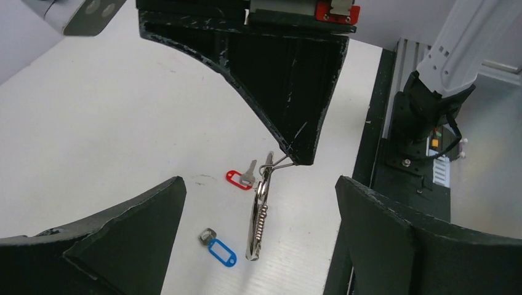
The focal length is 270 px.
[request] fingertips—the blue-tagged key @ [221, 252] distance in centimeters?
[reply] 27.5
